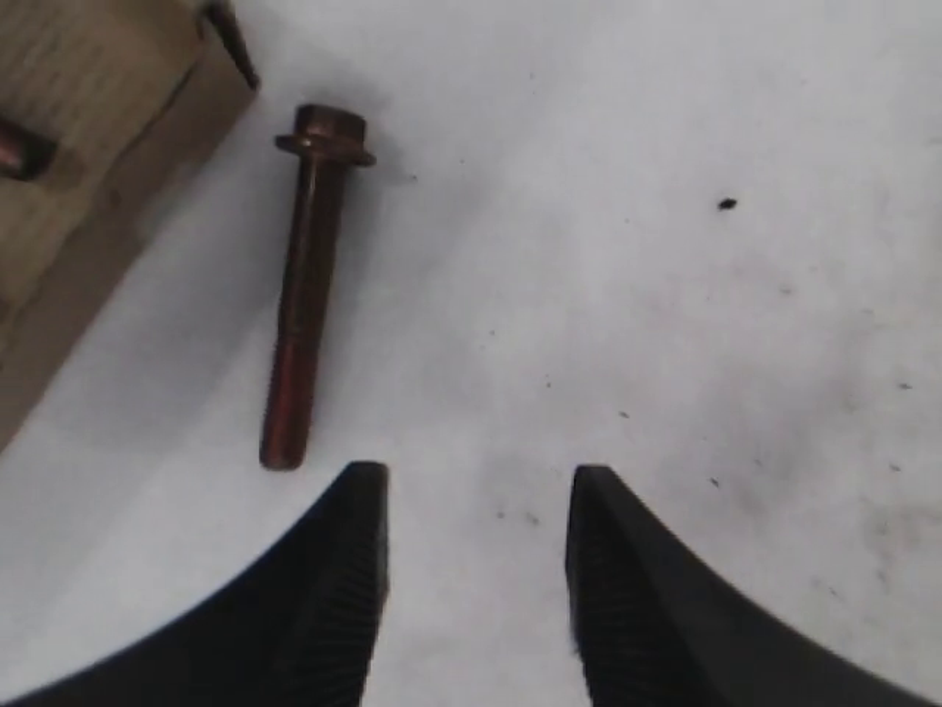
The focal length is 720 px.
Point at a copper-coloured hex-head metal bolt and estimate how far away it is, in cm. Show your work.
Position in the image: (328, 136)
Opposite edges: (312, 406), (327, 107)
Span in pixels = sqrt((327 - 312)^2 + (406 - 107)^2) = 299 px
True span ≈ 6.7 cm
Depth = focal length * true span / span in pixels = 720 * 6.7 / 299 = 16.1 cm
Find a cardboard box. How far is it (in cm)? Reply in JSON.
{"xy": [139, 84], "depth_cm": 17.0}
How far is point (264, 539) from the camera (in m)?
0.167
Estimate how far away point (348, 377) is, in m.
0.171
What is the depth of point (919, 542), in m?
0.182
